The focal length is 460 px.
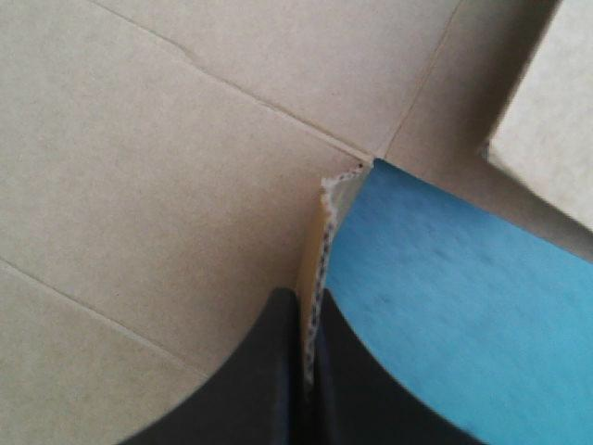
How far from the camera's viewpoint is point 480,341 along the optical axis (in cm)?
20.7

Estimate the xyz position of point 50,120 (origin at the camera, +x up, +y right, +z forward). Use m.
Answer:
(0.034, -0.104, 0.196)

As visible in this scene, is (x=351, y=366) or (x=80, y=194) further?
(x=80, y=194)

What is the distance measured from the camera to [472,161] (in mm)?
198

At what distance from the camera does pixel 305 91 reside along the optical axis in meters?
0.195

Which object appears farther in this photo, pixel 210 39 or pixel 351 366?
pixel 210 39

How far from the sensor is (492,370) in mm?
208

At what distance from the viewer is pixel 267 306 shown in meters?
0.106

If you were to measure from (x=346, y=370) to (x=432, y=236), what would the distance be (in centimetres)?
13.2

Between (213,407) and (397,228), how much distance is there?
0.146 metres

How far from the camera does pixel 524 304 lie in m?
0.205

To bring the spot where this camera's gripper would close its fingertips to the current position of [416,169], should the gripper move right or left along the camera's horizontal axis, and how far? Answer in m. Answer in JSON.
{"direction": "right", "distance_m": 0.051}

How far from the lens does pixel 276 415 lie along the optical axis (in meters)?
0.066

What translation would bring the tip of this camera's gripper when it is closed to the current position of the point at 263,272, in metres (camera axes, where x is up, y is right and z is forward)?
(0.001, -0.016, 0.081)

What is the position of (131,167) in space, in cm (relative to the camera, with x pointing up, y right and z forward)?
(1.5, -7.1, 19.9)

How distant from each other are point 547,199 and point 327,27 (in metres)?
0.117

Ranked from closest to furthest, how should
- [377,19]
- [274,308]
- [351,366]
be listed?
1. [351,366]
2. [274,308]
3. [377,19]

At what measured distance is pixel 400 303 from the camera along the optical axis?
0.205 m

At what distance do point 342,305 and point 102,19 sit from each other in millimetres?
159

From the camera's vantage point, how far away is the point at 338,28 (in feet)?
0.631

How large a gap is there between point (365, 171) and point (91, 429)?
0.170 meters

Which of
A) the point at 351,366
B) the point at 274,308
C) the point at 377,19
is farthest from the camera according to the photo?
the point at 377,19

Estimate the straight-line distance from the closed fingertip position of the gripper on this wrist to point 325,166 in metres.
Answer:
0.091

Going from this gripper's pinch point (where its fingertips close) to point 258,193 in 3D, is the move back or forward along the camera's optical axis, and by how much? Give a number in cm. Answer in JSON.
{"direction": "forward", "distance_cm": 7.8}

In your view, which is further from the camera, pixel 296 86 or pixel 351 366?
pixel 296 86

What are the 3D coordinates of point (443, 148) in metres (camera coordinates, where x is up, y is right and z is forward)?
(0.023, 0.064, 0.198)

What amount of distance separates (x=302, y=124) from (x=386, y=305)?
89 mm
